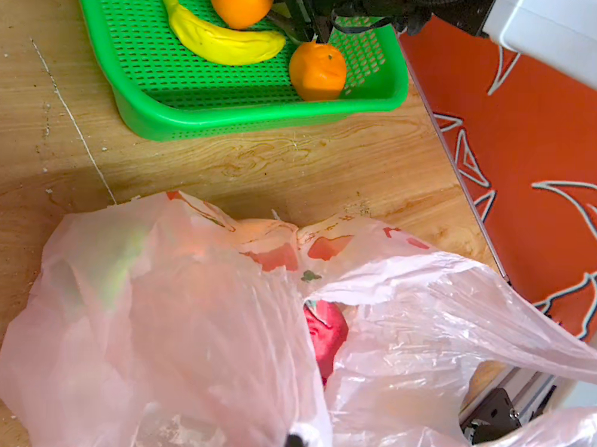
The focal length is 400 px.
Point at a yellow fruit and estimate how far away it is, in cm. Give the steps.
Position in the image: (227, 46)
Edge pixels: (168, 16), (271, 57)
Size in the image = sqrt((271 - 168)^2 + (57 - 16)^2) = 111 px
Physical size ≈ 13.1 cm
Distance = focal length * physical size / size in the image = 400 * 13.1 / 111 = 47.2 cm
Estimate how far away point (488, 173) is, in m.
0.717
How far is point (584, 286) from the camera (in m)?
0.648
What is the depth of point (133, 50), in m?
0.432
